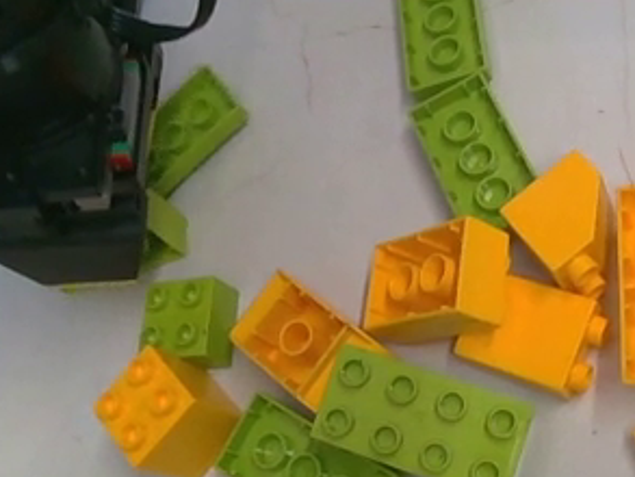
**Which 3D move takes the orange-yellow brick at [163, 413] to the chunky green block at [443, 430], stated as camera left/right, up/down and forward/back distances?
1: 9 centimetres left, 0 centimetres down, 3 centimetres back
2: 9 centimetres right, 0 centimetres down, 3 centimetres back**
2: 9 centimetres right, 0 centimetres down, 3 centimetres back

**Is the chunky green block at [443, 430] narrow enough to be grasped by fingers that can open only to 1 centimetre?
1: No
2: Yes**
1: No

**Is the orange-yellow brick at [163, 413] less than 3.5 centimetres in width?
1: Yes
2: No**
2: No

